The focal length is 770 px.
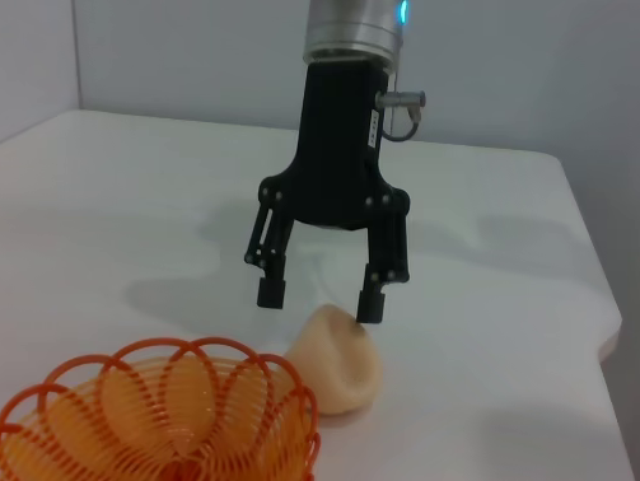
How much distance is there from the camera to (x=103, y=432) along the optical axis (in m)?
0.347

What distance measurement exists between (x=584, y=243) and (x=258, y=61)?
0.409 meters

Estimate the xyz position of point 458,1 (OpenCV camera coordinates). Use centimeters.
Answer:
(14.1, -24.3, 79.3)

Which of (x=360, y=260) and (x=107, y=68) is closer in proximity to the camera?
(x=360, y=260)

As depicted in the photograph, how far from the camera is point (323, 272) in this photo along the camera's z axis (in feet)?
1.846

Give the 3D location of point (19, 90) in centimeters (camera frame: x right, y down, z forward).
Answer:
(-30.5, -15.2, 78.1)

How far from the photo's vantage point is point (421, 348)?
479mm

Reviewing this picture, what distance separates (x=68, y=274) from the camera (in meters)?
0.533

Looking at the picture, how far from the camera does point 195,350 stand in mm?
376

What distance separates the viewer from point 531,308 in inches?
20.99

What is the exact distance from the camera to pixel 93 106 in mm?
905

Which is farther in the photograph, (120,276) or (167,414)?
(120,276)

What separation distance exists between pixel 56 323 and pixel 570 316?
0.332 metres

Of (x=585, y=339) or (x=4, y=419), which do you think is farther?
(x=585, y=339)

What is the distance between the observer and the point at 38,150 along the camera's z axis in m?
0.760

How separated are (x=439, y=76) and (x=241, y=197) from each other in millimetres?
280

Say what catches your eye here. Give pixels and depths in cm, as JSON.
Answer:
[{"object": "basket", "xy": [187, 423], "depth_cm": 36.6}]

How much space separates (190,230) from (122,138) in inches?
9.87
